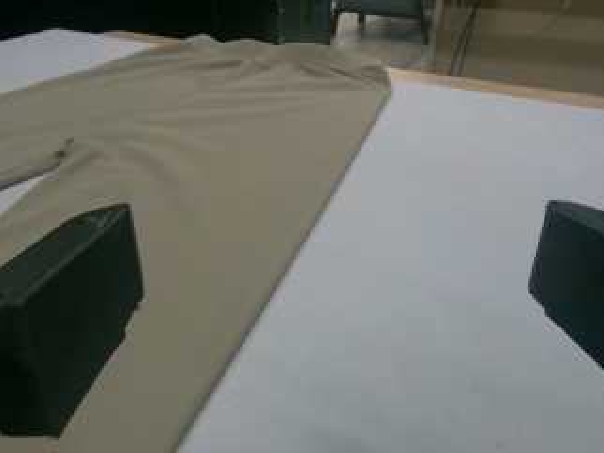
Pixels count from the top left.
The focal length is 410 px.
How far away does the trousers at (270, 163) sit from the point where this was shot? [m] 0.288
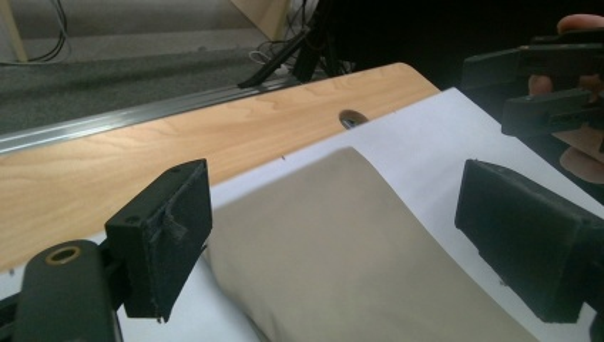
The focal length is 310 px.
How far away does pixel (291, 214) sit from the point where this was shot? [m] 0.255
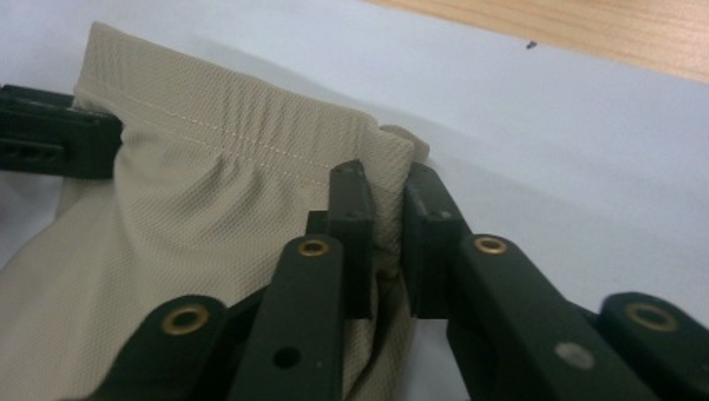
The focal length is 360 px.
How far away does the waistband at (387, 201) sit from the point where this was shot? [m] 0.096
